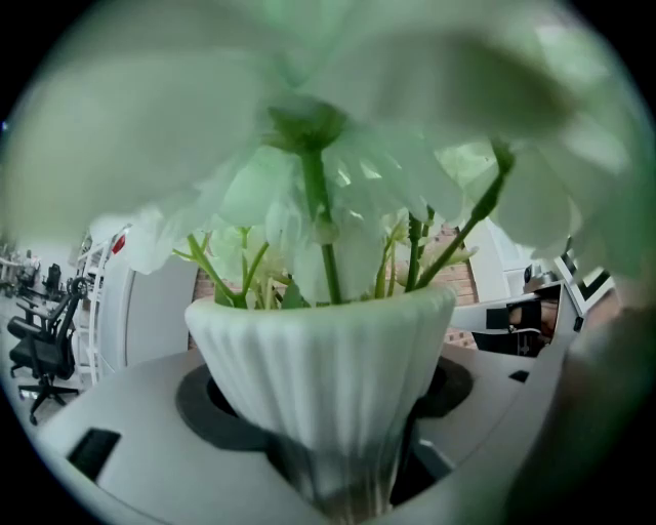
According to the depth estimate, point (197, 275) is 105.4 centimetres from the camera.
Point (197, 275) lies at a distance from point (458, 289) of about 200.6 centimetres.
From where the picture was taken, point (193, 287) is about 94.0 centimetres away.
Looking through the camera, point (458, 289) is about 89.0 centimetres away.
